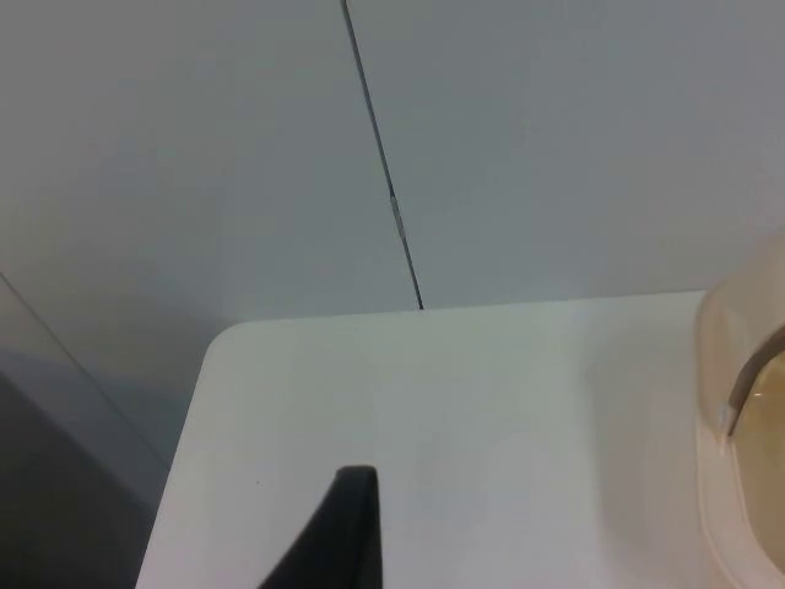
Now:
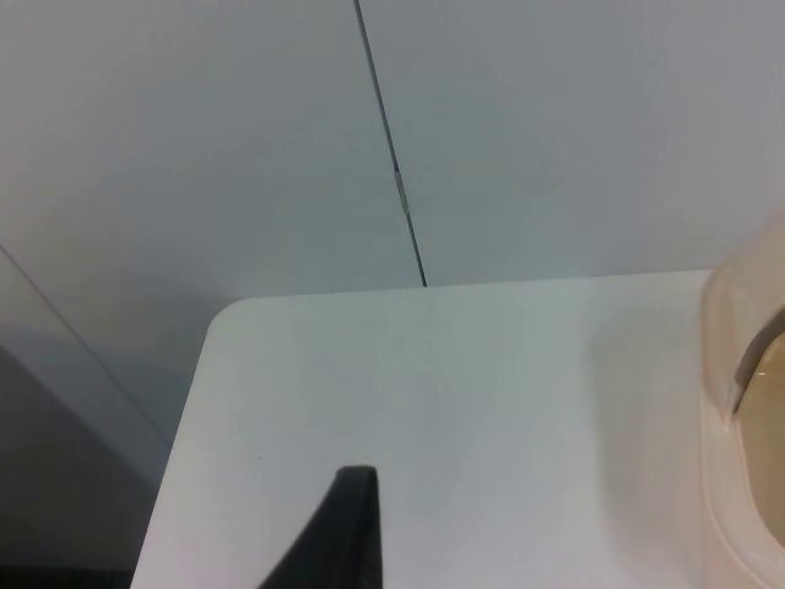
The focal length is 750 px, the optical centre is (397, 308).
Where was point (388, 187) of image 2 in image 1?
[384, 211]
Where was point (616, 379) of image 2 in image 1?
[612, 401]
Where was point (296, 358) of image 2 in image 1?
[293, 382]
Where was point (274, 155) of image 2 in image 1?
[270, 181]
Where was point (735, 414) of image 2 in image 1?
[730, 437]
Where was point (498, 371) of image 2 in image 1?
[495, 393]
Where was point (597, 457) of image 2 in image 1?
[595, 479]
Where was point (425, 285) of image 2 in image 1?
[421, 308]
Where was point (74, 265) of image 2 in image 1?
[72, 291]
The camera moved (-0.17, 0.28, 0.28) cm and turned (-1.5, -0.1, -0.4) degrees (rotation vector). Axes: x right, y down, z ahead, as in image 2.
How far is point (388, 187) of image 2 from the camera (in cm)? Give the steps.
Match in image 1: (384, 211)
Lens distortion: small
With the camera's turn undone = (384, 211) rotated by (1.5, 0.1, 0.4) degrees = (386, 191)
Shift in y = 191 - 187 = 4 px, too small to triangulate
Depth by eye: about 62.6 cm
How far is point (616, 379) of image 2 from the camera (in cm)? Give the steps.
Match in image 1: (612, 401)
Lens distortion: small
With the camera's turn undone = (612, 401) rotated by (1.5, 0.1, 0.4) degrees = (612, 383)
Shift in x = 612 - 616 = -4 px, too small to triangulate
Depth by eye: about 63.1 cm
